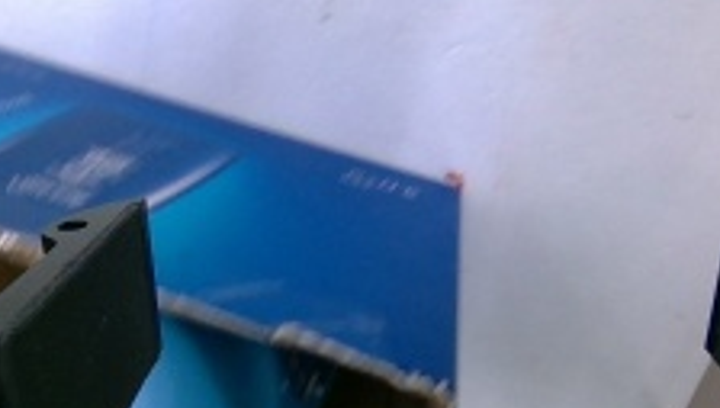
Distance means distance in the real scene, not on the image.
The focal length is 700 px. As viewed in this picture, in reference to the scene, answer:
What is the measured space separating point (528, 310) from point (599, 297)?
0.110 feet

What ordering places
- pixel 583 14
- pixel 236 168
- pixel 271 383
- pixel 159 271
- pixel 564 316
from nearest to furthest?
1. pixel 159 271
2. pixel 271 383
3. pixel 236 168
4. pixel 583 14
5. pixel 564 316

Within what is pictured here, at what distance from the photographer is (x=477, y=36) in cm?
29.7

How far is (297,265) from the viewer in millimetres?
208

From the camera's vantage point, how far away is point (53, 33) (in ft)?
1.05

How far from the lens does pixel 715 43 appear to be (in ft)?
0.94

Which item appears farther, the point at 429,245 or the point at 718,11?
the point at 718,11

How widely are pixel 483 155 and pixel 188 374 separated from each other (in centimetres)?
17.7

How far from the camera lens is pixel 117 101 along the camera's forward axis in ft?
0.97

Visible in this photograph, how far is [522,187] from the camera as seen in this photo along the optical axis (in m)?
0.32

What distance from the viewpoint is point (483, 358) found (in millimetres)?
347

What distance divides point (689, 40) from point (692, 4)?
14 mm

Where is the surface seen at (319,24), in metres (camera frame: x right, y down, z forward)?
(-0.017, -0.077, 0.303)

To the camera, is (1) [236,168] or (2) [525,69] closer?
(1) [236,168]

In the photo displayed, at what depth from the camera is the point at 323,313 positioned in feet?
0.61

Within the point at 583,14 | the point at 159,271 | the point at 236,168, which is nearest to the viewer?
the point at 159,271

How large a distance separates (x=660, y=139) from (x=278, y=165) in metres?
0.17

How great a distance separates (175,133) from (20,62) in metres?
0.09

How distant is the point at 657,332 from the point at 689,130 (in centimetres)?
9.9

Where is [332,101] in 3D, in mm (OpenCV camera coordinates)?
(-12, -46, 314)

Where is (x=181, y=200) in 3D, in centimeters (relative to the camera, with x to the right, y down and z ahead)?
(-5.6, -0.1, 22.3)

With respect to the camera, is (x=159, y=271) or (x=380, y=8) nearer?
(x=159, y=271)

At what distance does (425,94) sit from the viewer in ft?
1.01
